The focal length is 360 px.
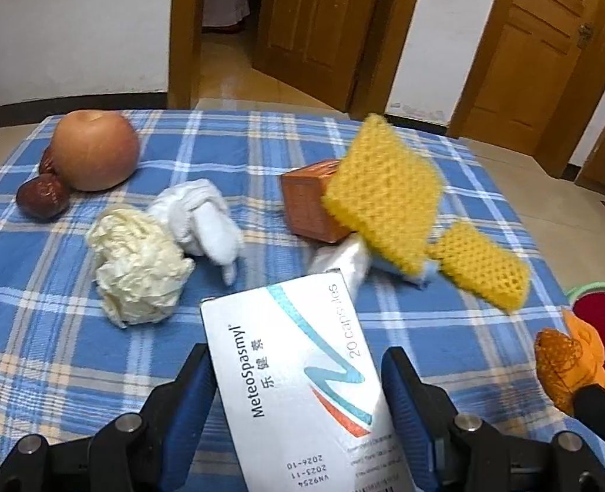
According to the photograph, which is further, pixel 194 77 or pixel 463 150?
pixel 194 77

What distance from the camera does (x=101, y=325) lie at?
0.603ft

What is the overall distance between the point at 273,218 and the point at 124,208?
116mm

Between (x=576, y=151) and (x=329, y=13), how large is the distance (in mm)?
1719

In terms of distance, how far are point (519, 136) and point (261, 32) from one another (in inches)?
68.87

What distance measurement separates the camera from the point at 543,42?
1.46 meters

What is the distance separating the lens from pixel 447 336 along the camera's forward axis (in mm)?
218

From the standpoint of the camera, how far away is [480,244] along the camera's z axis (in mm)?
264

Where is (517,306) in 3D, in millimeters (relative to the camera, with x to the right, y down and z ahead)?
(159, 43, 231)

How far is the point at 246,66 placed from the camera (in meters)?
2.17

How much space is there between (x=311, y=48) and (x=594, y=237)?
1869mm

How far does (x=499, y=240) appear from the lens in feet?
0.98

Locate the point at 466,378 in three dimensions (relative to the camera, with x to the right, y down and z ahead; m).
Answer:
(0.102, 0.081, 0.197)

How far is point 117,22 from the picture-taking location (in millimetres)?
1139

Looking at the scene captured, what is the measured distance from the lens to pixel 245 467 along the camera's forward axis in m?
0.09

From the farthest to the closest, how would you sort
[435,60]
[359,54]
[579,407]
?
[359,54] → [435,60] → [579,407]

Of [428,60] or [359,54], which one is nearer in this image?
[428,60]
